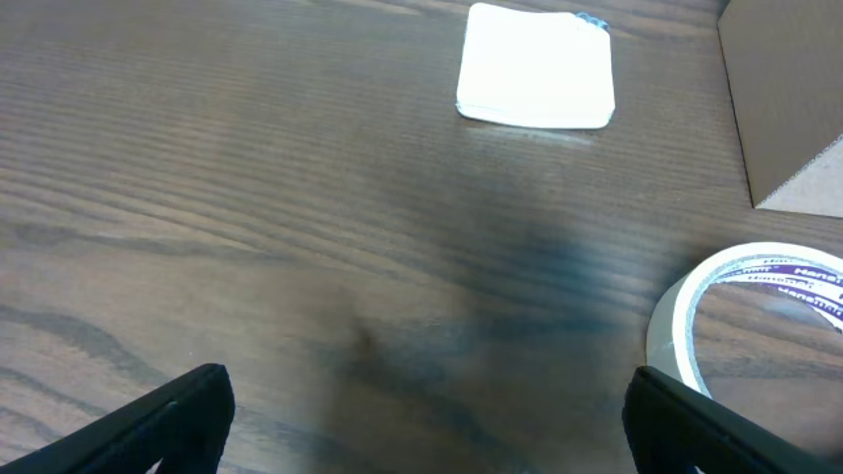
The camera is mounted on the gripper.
The remaining forward travel before the fingers are even with the white tape roll is 7.2 centimetres.
Lining up the fingers on the box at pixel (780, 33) means moving them 16.2 centimetres to the right and 7.1 centimetres up.
Depth-wise, along the approach, the box lies in front of the fingers by 14.4 centimetres.
Lining my fingers up with the white tape roll takes a sideways move of 14.4 centimetres to the right.
